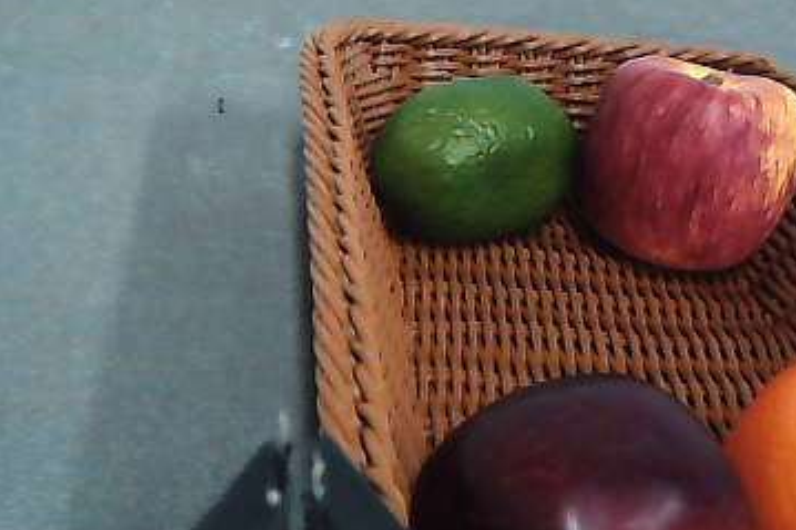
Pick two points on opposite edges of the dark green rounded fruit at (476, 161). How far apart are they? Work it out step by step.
Physical span ≈ 5.8 cm
Endpoints: (452, 79), (500, 239)
Span in the image = √((500 - 452)² + (239 - 79)²) = 167 px
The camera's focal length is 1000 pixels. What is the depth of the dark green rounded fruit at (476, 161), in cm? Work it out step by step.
Depth = focal length × physical span / span in the image = 1000 × 5.8 / 167 = 34.7 cm
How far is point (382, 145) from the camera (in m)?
0.348
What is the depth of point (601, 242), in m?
0.376
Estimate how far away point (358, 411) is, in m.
0.211
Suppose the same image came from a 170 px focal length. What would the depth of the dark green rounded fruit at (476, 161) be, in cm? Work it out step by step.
Depth = focal length × physical span / span in the image = 170 × 5.8 / 167 = 5.9 cm
